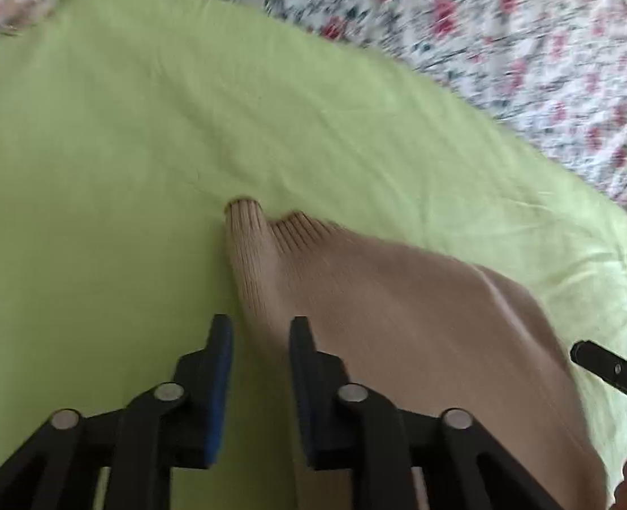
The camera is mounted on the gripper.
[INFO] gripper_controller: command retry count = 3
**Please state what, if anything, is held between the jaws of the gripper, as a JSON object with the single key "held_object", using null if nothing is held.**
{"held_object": null}

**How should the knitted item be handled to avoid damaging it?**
Grip it gently, without snagging the knit.

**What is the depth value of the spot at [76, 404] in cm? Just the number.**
11.6

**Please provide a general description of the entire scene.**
A brownish-beige knitted garment with a ribbed edge lies on a lime-green sheet, with a white floral-patterned fabric visible at the upper right. The two dark jaws of a gripper extend into view from the bottom. Another dark object protrudes from the right edge, near what appears to be part of a hand.

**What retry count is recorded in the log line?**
3

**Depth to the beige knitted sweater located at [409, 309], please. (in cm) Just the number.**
18.9

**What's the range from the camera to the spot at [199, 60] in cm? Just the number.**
25.2

